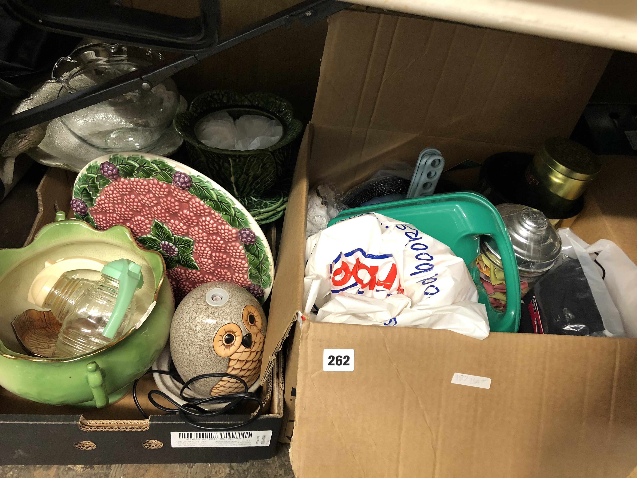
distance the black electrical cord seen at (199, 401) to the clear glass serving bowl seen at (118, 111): 43.6 cm.
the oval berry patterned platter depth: 79.1 cm.
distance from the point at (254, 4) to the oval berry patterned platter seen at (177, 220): 39.6 cm.
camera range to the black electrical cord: 72.3 cm.
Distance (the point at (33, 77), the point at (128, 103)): 17.5 cm.
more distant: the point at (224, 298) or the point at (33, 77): The point at (33, 77).
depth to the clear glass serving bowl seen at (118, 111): 79.4 cm.
